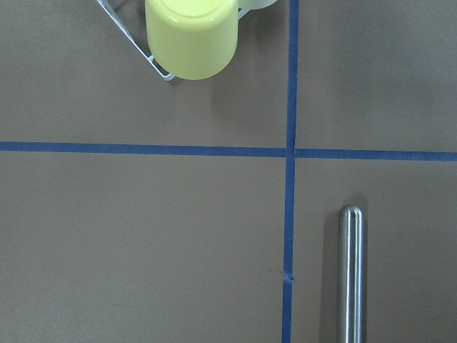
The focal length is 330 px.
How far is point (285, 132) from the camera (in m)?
0.360
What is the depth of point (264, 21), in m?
0.358
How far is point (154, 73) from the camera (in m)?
0.358
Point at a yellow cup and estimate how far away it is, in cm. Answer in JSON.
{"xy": [193, 35], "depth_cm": 21.1}
